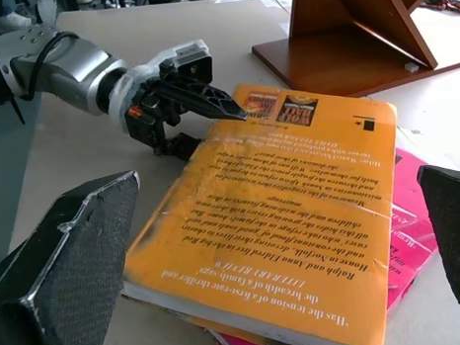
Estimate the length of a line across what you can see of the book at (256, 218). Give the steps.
Real span ≈ 14.0 cm
Endpoints: (160, 206), (389, 235)
Apparent span = √((389 − 160)² + (235 − 206)²) = 231 px
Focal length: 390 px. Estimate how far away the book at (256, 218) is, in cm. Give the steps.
Distance from the camera = focal length × real span / apparent span = 390 × 14.0 / 231 = 23.6 cm
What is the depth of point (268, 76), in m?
0.49
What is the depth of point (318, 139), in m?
0.29
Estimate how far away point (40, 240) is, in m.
0.06
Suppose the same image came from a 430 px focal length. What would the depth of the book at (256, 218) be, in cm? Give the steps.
Distance from the camera = focal length × real span / apparent span = 430 × 14.0 / 231 = 26.1 cm
